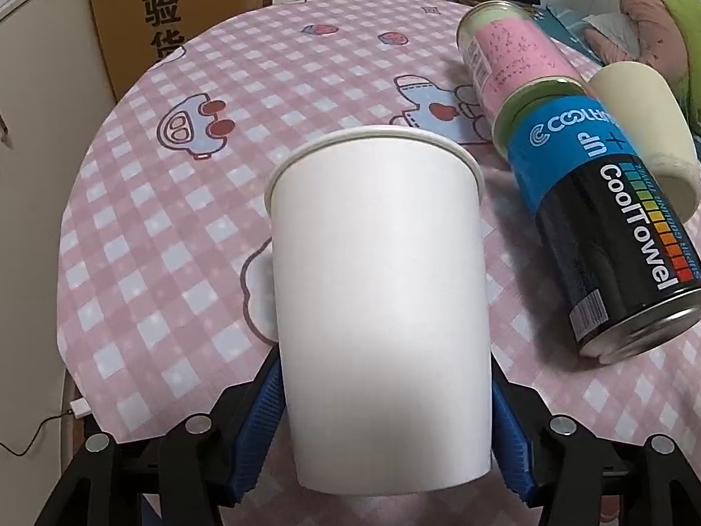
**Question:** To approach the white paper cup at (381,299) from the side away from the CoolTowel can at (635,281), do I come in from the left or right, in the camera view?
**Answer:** left

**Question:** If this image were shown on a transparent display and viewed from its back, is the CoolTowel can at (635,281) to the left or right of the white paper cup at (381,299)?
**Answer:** left

